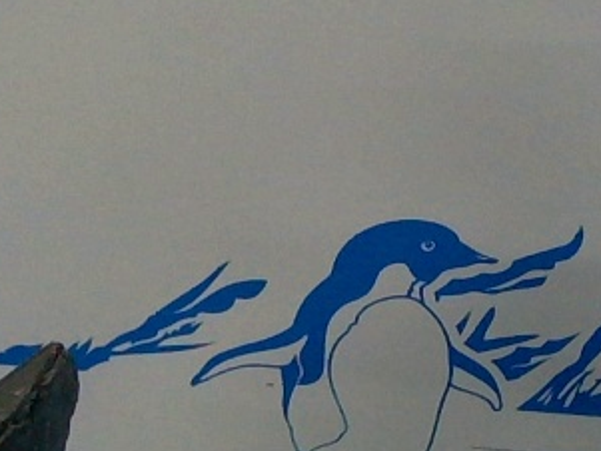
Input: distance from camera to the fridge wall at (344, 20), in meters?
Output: 0.212 m
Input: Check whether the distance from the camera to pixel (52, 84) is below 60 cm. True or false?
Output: True
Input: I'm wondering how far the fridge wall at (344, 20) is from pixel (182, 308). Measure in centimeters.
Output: 11.2 cm
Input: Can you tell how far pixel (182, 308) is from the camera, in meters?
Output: 0.268 m
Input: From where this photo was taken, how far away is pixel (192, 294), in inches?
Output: 10.4 in
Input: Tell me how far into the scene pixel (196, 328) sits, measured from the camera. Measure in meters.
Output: 0.272 m
